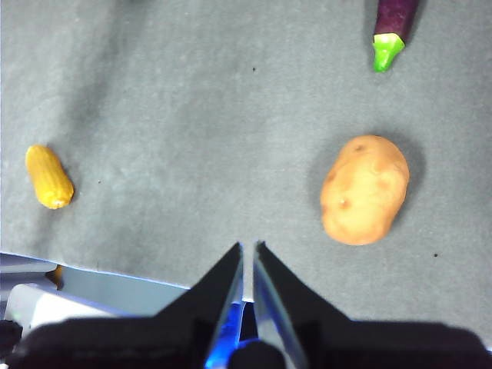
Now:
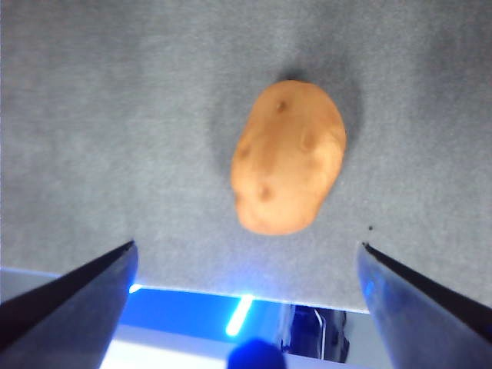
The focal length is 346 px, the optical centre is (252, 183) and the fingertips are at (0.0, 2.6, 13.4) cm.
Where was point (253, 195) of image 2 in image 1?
[335, 206]
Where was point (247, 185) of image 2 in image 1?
[331, 199]
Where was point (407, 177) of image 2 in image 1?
[465, 213]
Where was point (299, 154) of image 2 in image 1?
[370, 175]
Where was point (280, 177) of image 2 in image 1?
[356, 192]
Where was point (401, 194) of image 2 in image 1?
[461, 226]
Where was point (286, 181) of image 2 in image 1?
[360, 194]
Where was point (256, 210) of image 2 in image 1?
[337, 217]
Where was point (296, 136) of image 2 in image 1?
[368, 164]
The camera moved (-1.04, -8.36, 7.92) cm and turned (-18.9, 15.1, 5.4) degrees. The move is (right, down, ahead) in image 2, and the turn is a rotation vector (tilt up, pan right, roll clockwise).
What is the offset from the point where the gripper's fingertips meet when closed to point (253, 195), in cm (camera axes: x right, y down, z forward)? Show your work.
Match in image 1: (335, 206)
Lens distortion: small
Without the rotation = (335, 206) rotated by (18.9, -15.1, -5.4) degrees = (239, 86)
Shift in y = 86 - 195 = -109 px
Pixels from centre = 86 - 183 = -97 px
Depth = (focal length × move down - pixels from centre × move ahead) / shift = (346 × (-8.36) - (-97) × 7.92) / (-109) = (-2892.56 - (-768.24)) / (-109) = -2124.32 / (-109) = 19.5 cm
Right of the camera = (x - centre x) × depth / focal length = (253 - 252) × 19.5 / 346 = 0.1 cm
Down from the camera = (y - centre y) × depth / focal length = (195 - 183) × 19.5 / 346 = 0.7 cm
From the fingertips = (right, down, depth) - fingertips = (0.1, 0.7, 19.5) - (0.0, 2.6, 13.4) = (0.1, -1.9, 6.1) cm
Is that point where the fingertips would close? no
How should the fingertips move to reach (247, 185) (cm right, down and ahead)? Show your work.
Match in image 1: (331, 199)
Lens distortion: small
Without the rotation = (331, 199) rotated by (18.9, -15.1, -5.4) degrees = (235, 79)
Shift in y = 79 - 185 = -106 px
Pixels from centre = 79 - 183 = -104 px
Depth = (focal length × move down - pixels from centre × move ahead) / shift = (346 × (-8.36) - (-104) × 7.92) / (-106) = (-2892.56 - (-823.68)) / (-106) = -2068.88 / (-106) = 19.5 cm
Right of the camera = (x - centre x) × depth / focal length = (247 - 252) × 19.5 / 346 = -0.3 cm
Down from the camera = (y - centre y) × depth / focal length = (185 - 183) × 19.5 / 346 = 0.1 cm
From the fingertips = (right, down, depth) - fingertips = (-0.3, 0.1, 19.5) - (0.0, 2.6, 13.4) = (-0.3, -2.5, 6.1) cm
Is that point where the fingertips would close? no
